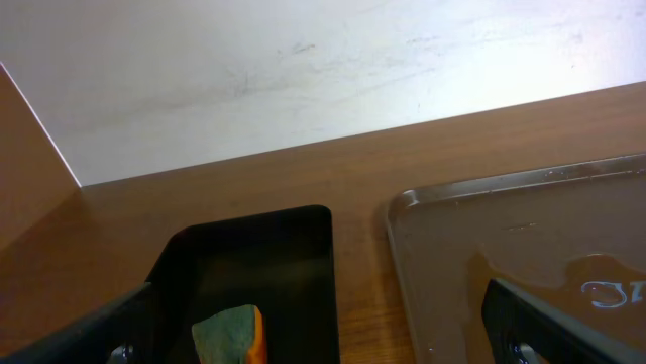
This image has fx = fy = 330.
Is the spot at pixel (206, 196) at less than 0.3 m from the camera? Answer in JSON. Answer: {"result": false}
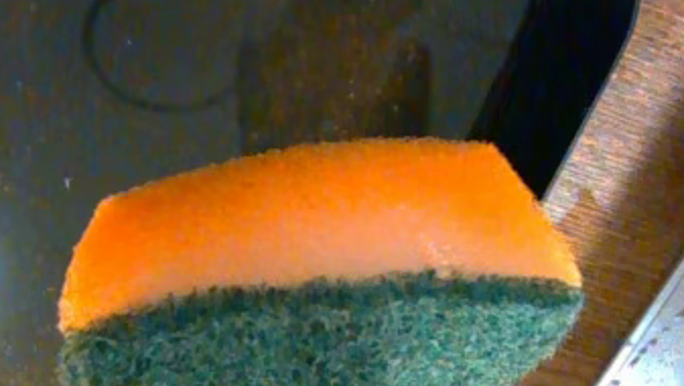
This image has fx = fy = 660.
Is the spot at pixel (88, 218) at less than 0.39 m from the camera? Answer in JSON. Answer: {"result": true}
